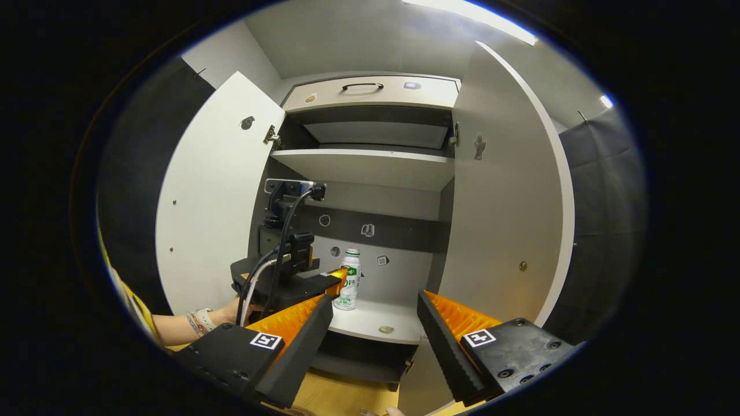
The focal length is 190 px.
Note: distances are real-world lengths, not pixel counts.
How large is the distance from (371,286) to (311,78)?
2324mm

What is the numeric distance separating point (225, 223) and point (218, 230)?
0.083 feet

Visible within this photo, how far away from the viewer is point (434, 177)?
470mm

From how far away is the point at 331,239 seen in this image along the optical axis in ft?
2.030

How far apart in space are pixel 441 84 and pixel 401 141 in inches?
11.12

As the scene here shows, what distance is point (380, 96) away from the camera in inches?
15.06

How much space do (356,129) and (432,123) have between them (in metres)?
0.248

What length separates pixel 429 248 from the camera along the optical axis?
1.843ft

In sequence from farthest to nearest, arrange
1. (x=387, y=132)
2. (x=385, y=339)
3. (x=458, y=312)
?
1. (x=387, y=132)
2. (x=385, y=339)
3. (x=458, y=312)

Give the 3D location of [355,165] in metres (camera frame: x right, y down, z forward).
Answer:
(-0.040, -0.141, 0.473)

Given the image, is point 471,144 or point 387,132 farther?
point 387,132

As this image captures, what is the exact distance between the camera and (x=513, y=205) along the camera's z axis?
0.409 feet

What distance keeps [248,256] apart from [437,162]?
0.529 meters

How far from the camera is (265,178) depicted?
1.406ft

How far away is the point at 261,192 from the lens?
1.384ft

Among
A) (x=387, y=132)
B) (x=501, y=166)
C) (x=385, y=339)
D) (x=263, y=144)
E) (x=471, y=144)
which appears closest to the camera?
(x=501, y=166)

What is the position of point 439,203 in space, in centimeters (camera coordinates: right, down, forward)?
(22.5, -3.3, 58.3)

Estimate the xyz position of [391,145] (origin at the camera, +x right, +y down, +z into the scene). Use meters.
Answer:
(0.075, -0.284, 0.651)

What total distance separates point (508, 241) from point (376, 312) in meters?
0.442

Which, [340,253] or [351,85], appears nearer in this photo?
[351,85]

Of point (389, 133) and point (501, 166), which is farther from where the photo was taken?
point (389, 133)

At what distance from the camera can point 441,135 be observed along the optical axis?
1.666 ft

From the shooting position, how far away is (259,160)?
0.385 m
